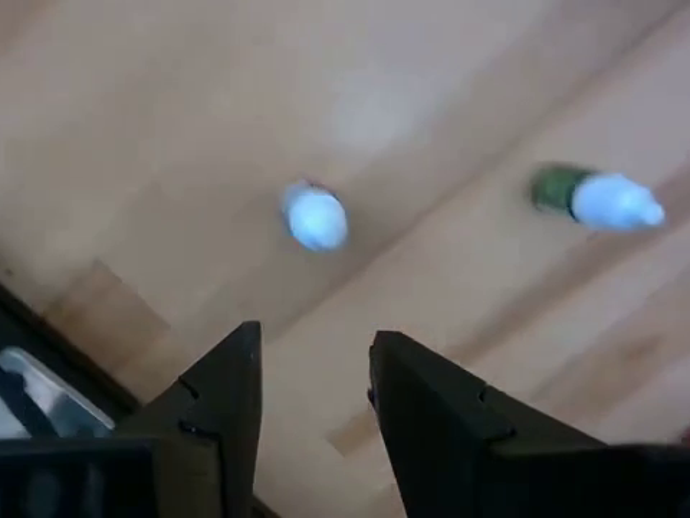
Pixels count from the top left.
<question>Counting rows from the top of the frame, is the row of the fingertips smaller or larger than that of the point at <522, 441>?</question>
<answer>smaller</answer>
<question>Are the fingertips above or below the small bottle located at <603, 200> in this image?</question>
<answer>below</answer>
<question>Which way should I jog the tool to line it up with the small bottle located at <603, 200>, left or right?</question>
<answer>right</answer>
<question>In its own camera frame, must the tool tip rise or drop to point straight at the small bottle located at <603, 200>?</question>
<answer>up</answer>
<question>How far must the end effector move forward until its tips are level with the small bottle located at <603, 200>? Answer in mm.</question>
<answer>52</answer>
